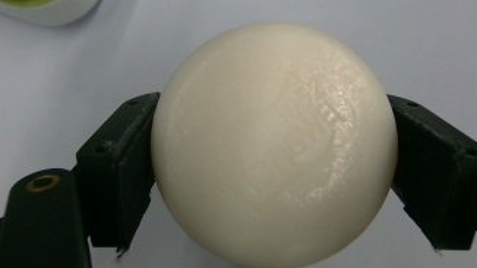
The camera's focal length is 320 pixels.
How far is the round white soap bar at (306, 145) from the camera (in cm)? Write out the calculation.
True size ≈ 6.0 cm
Opposite edges: (152, 145), (395, 145)
Size in the image = 395 − 152 = 243 px
Depth = focal length × true size ÷ size in the image = 320 × 6.0 ÷ 243 = 7.9 cm
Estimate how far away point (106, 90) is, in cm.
15.1
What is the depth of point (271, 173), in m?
0.072
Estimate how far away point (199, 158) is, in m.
0.074
